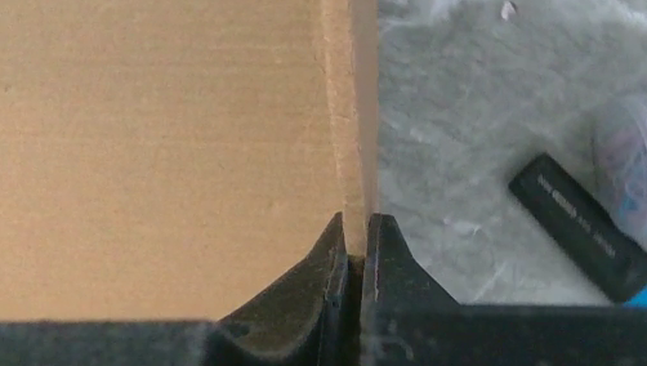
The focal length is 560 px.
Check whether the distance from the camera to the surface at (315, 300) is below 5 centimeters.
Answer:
no
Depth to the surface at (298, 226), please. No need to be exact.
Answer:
approx. 18 centimeters
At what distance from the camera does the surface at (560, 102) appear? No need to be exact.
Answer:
approx. 25 centimeters
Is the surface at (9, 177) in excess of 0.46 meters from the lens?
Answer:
no
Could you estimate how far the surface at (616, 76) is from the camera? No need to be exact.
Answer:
approx. 25 centimeters
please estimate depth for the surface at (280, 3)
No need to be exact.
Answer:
approx. 15 centimeters
